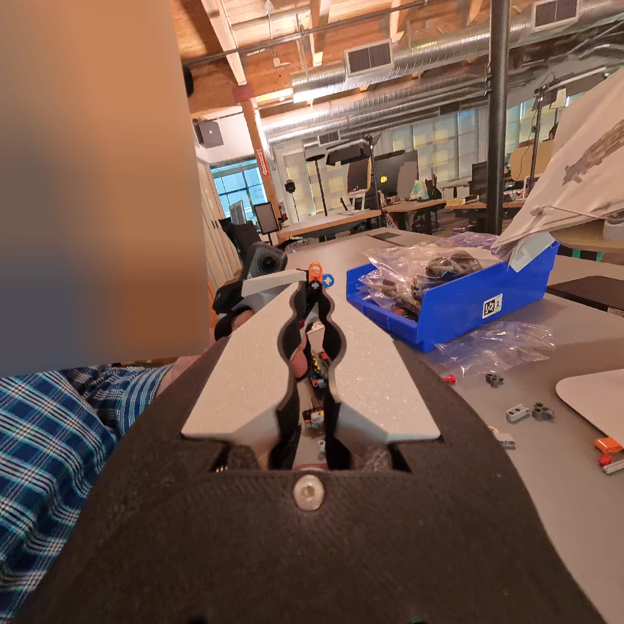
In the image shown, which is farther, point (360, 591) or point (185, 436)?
point (185, 436)

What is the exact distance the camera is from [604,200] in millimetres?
201

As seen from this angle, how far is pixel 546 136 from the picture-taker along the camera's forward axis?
2449mm

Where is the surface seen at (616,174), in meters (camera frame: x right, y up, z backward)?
(0.235, 0.107, -0.202)

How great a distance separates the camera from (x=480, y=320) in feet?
1.35

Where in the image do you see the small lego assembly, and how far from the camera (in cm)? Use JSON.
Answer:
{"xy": [312, 293], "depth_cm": 13.9}

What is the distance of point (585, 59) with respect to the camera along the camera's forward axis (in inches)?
185.86

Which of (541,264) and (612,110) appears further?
(541,264)

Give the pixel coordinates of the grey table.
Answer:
(393, 245)

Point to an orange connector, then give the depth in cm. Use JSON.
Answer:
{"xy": [315, 271], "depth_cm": 15.2}

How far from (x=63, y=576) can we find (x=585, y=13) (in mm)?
6428

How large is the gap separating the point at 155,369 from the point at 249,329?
0.851 feet

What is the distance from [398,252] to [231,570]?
47.7cm

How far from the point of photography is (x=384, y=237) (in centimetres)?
147.8

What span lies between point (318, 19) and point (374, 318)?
4.60 metres

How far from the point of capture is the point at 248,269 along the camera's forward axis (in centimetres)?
29.2

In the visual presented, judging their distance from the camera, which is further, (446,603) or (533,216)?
(533,216)

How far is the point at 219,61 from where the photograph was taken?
13.179 ft

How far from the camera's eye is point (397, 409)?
0.07 meters

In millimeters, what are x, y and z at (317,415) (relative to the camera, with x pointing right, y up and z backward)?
(6, -116, -293)
